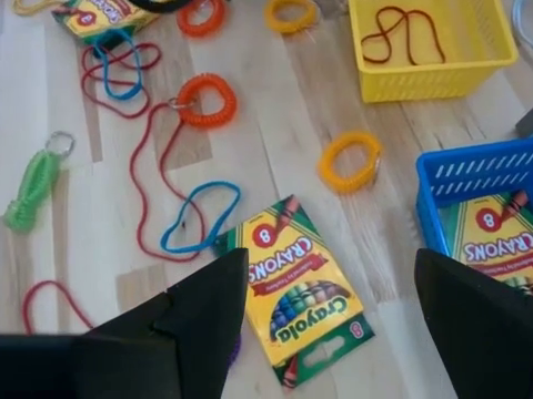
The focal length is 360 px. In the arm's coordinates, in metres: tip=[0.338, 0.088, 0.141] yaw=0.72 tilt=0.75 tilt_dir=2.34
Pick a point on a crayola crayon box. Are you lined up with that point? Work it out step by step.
Crayola crayon box: pixel (303, 305)
Spot straight below the gripper: (323, 309)
Gap right in the image ≈ -0.013 m
Gap up in the image ≈ 0.003 m
Image right, in the arm's axes = (cos(yaw), sin(yaw)) = (cos(0.72), sin(0.72)) = (0.752, 0.659)
Image up, in the arm's axes = (-sin(yaw), cos(yaw)) = (-0.659, 0.752)
Move = gap right · image right + gap up · image up = -0.013 · (0.752, 0.659) + 0.003 · (-0.659, 0.752) = (-0.012, -0.006) m
New position = tip + move = (0.338, 0.088) + (-0.012, -0.006) = (0.326, 0.082) m
Length of the move = √((-0.012)² + (-0.006)²) = 0.013 m
Lined up (within 0.02 m)? 0.013 < 0.02, so yes
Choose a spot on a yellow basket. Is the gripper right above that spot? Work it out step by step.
Yellow basket: pixel (479, 48)
Spot straight below the gripper: (323, 309)
Gap right in the image ≈ 0.135 m
Gap up in the image ≈ 0.207 m
Image right, in the arm's axes = (cos(yaw), sin(yaw)) = (cos(0.72), sin(0.72)) = (0.752, 0.659)
Image up, in the arm's axes = (-sin(yaw), cos(yaw)) = (-0.659, 0.752)
Move = gap right · image right + gap up · image up = 0.135 · (0.752, 0.659) + 0.207 · (-0.659, 0.752) = (-0.035, 0.245) m
New position = tip + move = (0.338, 0.088) + (-0.035, 0.245) = (0.303, 0.333) m
Length of the move = √((-0.035)² + 0.245²) = 0.247 m
Lined up (within 0.02 m)? 0.247 ≥ 0.02, so no
